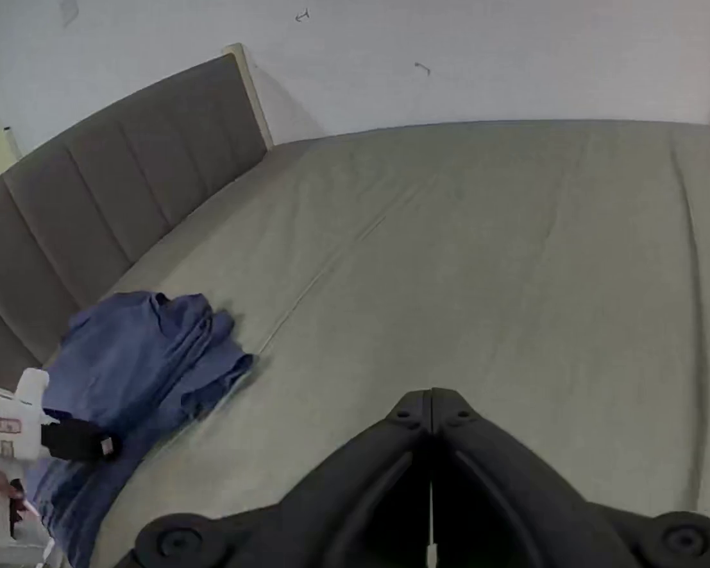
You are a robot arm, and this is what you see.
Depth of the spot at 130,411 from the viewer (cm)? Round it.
42 cm
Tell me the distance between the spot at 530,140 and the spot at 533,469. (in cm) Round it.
81 cm
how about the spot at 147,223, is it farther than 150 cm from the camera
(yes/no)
no
